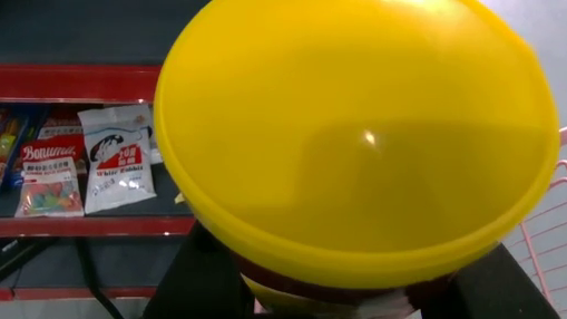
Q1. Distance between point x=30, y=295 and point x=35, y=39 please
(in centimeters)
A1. 94.5

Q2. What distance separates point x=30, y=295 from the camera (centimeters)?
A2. 104.5

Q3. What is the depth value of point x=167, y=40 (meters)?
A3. 0.380

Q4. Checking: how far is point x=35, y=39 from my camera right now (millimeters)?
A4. 379

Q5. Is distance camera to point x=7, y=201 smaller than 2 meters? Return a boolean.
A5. true

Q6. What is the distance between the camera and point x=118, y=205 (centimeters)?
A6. 71.6

